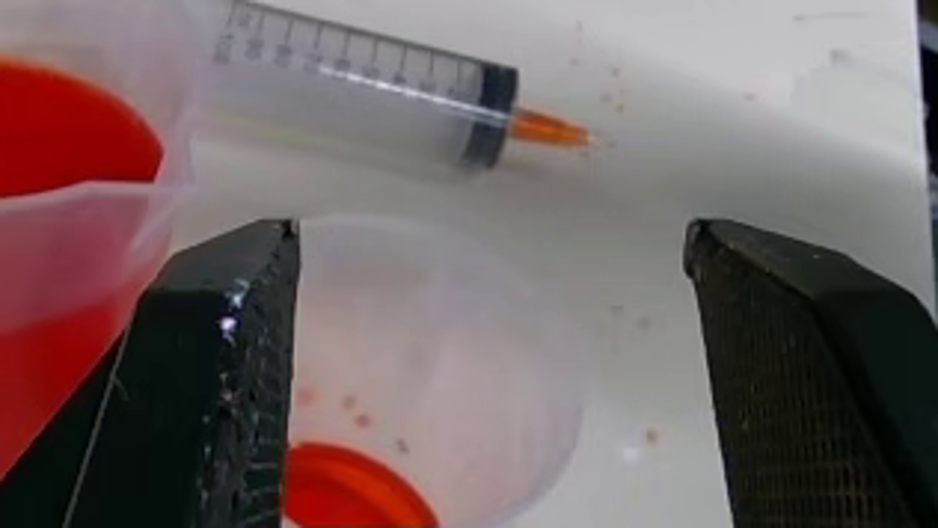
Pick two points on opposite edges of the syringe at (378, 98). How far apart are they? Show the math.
True size ≈ 3.6 cm
Edge pixels: (368, 143), (393, 40)
Size in pixels = sqrt((393 - 368)^2 + (143 - 40)^2) = 106 px
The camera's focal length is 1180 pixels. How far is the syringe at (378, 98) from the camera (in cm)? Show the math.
Depth = focal length * true size / size in pixels = 1180 * 3.6 / 106 = 40.1 cm
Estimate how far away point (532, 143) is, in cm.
42.2
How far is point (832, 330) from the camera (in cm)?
7.4
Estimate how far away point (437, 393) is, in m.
0.261
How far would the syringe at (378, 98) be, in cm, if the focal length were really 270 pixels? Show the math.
Depth = focal length * true size / size in pixels = 270 * 3.6 / 106 = 9.2 cm
